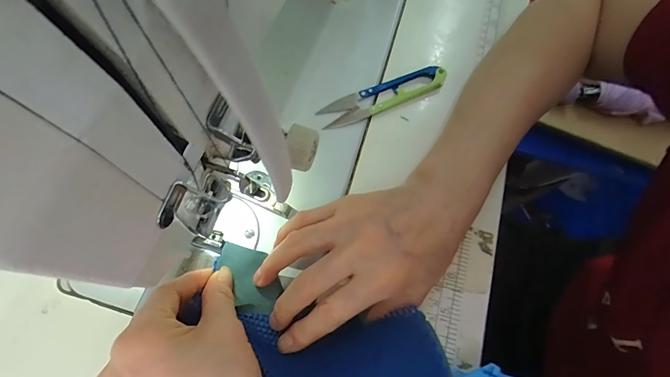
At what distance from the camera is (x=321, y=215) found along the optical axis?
0.224 m

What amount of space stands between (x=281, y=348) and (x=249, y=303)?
3.9cm

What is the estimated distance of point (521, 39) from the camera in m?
0.270

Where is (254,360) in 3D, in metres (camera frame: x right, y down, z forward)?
(-0.044, 0.093, 0.186)

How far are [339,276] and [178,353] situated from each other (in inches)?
3.53

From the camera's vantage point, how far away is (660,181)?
233 millimetres

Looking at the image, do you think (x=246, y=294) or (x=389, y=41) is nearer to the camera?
(x=246, y=294)

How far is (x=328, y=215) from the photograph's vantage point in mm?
223

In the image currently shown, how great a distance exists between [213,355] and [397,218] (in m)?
0.124

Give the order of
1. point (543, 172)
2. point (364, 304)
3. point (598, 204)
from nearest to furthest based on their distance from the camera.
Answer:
point (364, 304) → point (543, 172) → point (598, 204)

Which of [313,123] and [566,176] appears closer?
[313,123]

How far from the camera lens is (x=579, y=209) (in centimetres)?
106.5

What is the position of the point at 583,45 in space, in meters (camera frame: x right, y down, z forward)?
(0.186, -0.107, 0.257)

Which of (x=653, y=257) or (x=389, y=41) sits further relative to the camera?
(x=389, y=41)

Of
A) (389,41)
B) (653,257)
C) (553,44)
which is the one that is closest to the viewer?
(653,257)

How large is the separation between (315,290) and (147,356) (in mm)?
88

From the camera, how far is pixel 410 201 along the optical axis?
0.218 m

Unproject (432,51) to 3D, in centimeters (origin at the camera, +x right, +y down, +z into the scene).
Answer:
(9.3, -13.1, 32.9)

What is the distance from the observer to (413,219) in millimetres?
211

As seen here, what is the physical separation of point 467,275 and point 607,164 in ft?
1.732

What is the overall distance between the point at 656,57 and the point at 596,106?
40.7 cm

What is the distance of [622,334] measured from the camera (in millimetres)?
253

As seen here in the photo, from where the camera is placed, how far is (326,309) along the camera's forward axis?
20.1 centimetres
